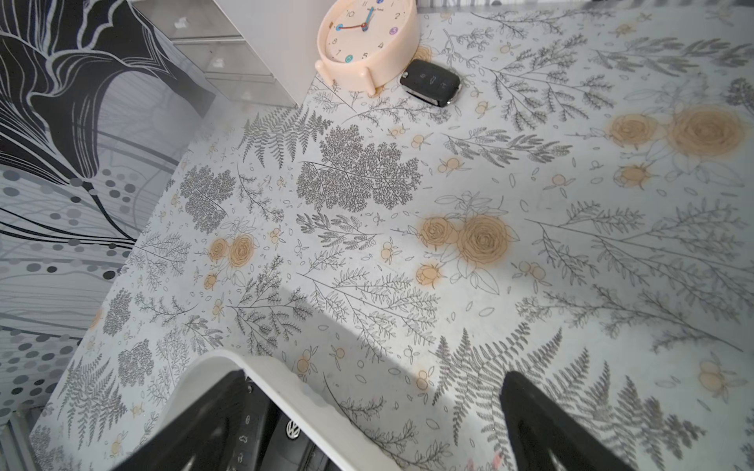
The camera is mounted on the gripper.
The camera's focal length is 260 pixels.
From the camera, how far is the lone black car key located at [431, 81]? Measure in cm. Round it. 28 cm or so.
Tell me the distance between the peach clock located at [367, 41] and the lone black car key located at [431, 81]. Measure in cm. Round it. About 10 cm, straight-line.
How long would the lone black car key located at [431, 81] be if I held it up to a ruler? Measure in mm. About 65 mm.
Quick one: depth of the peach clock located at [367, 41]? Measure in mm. Estimated at 314 mm.
